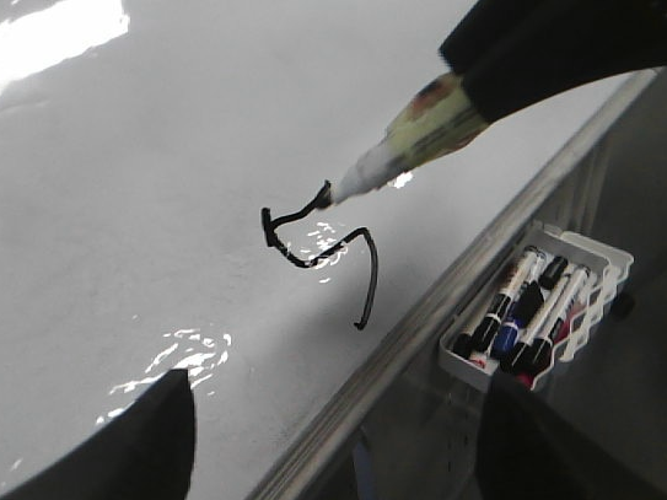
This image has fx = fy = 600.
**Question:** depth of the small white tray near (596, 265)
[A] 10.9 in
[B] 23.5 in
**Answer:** B

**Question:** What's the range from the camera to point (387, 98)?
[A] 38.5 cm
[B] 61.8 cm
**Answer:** A

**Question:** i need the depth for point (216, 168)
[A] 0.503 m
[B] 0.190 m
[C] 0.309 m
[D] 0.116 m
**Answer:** C

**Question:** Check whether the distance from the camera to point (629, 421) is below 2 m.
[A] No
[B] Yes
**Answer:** B

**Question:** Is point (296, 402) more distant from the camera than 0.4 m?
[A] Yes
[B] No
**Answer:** B

